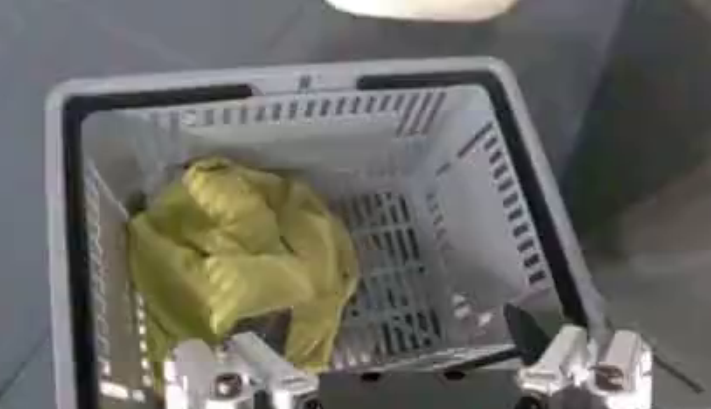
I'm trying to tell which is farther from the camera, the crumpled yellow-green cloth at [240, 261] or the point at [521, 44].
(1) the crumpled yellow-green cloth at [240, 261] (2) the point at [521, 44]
(2) the point at [521, 44]

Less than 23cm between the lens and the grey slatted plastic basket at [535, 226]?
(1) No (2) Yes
(1) No

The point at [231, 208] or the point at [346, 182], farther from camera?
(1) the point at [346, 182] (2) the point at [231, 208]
(1) the point at [346, 182]

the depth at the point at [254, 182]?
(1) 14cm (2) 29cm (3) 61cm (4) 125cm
(3) 61cm

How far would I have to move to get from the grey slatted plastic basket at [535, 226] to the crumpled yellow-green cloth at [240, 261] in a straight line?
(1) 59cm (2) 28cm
(2) 28cm

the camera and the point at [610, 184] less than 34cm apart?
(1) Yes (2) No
(2) No

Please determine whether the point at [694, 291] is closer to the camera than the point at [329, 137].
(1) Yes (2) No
(1) Yes

